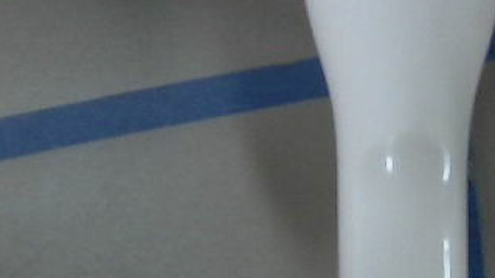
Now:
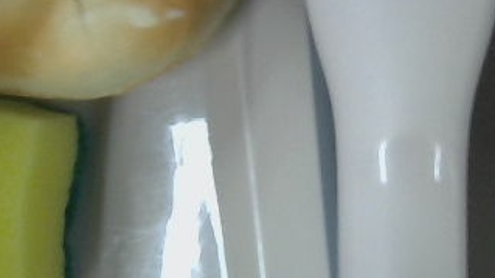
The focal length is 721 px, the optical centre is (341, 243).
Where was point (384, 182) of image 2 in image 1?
moved
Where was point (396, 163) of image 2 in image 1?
moved
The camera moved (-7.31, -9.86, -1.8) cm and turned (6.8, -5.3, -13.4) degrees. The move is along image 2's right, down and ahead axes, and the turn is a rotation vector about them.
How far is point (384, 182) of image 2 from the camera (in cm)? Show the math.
Match in image 1: it moved, so can't triangulate
Depth by eye ≈ 12.6 cm
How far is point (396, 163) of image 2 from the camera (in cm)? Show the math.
Match in image 1: it moved, so can't triangulate
Depth by eye ≈ 12.5 cm
